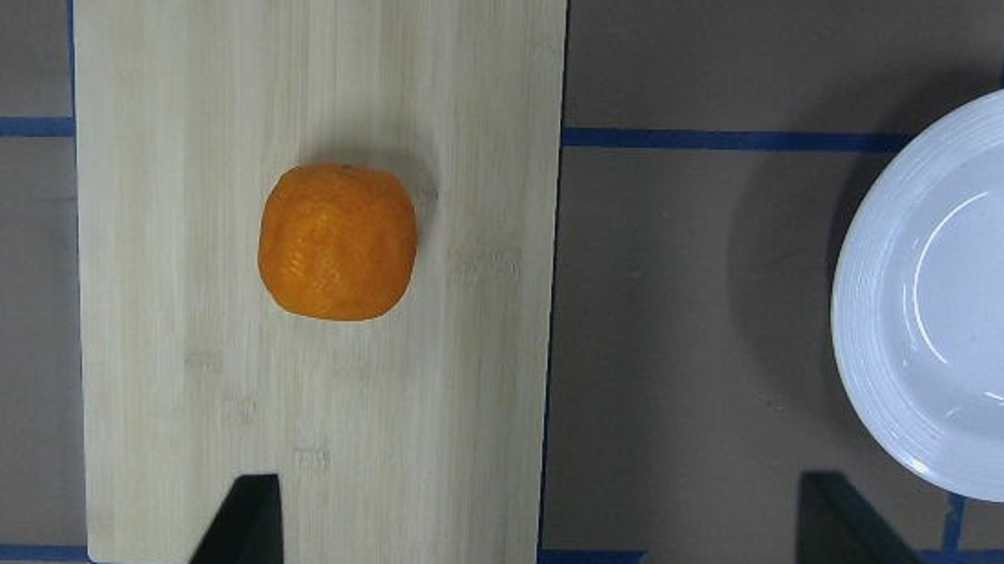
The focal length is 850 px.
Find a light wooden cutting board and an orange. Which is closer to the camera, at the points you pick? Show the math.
Light wooden cutting board: at (240, 59), depth ≈ 42.5 cm
Orange: at (338, 234), depth ≈ 37.0 cm
Comparison: 37.0 < 42.5
Closer to the camera: orange
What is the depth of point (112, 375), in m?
0.446
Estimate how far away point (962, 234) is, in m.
0.450
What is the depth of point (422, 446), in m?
0.457
